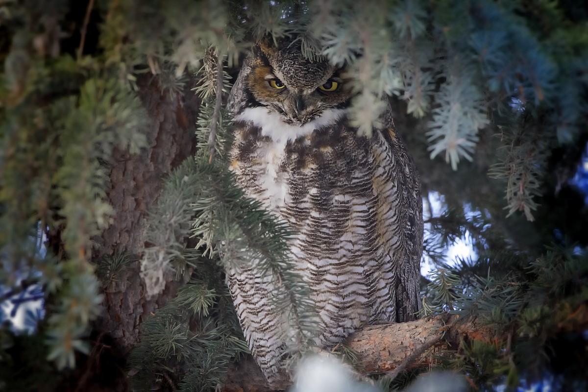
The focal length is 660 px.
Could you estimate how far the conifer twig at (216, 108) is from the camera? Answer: About 88.7 cm
